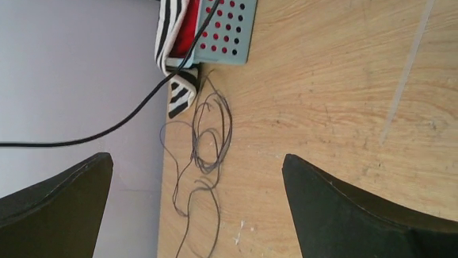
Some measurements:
How much farther forward along the gripper's axis is the pale straight strip near x=429, y=1 than the fingertips? Tell me briefly. I'd say 4.3 inches.
Tell me which way, left or right, the TCP should go for the pale straight strip near x=429, y=1. Tell me briefly. From what I can see, right.
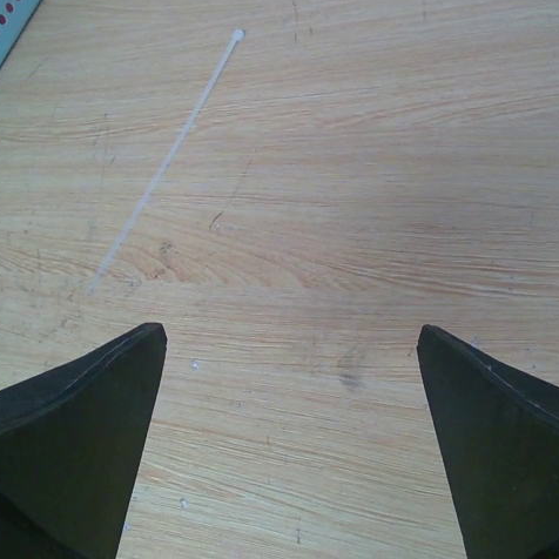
How much farther forward along the gripper's axis is the pale straight strip near x=237, y=35 than the fingertips? Tell me briefly. I'd say 12.5 inches.
Tell me which way, left or right, the TCP should go for the pale straight strip near x=237, y=35. Tell me briefly. From what I can see, left.
